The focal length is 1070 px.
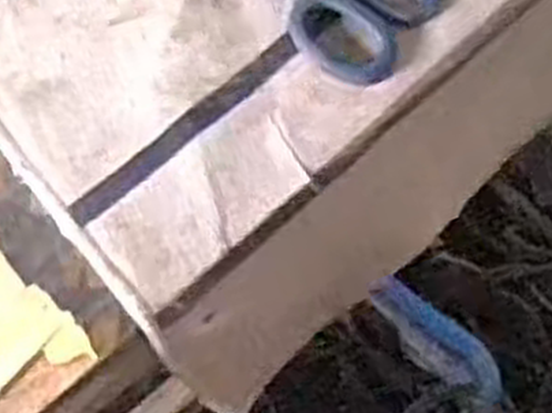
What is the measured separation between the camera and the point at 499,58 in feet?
2.484

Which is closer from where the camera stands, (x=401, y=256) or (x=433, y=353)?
(x=401, y=256)

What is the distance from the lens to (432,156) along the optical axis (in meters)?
0.762

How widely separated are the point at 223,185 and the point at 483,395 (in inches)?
23.84

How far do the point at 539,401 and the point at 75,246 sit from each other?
78.5 cm

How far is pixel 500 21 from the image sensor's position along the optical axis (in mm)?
589

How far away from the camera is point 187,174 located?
0.567 metres

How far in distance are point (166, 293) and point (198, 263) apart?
0.023 m

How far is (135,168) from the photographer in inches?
22.40

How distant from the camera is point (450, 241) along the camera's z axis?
122.9 cm

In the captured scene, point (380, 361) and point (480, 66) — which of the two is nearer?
point (480, 66)

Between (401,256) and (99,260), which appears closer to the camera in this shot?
(99,260)

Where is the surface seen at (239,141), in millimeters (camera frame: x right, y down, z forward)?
(-19, -35, 571)

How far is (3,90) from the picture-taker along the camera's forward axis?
1.940 feet

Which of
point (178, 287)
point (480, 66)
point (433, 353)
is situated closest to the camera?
point (178, 287)

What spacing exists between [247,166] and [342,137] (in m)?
0.053

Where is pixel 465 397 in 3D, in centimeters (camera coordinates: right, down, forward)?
(19.0, 19.1, 107.5)

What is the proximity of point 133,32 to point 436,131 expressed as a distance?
10.16 inches

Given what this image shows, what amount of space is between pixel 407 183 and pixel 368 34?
0.659 feet

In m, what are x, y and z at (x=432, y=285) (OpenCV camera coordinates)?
(0.179, 0.090, 1.224)

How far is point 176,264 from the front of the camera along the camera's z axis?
55.0cm

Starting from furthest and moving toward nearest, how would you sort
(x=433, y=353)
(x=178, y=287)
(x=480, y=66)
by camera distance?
(x=433, y=353)
(x=480, y=66)
(x=178, y=287)

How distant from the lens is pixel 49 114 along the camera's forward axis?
58.5 cm
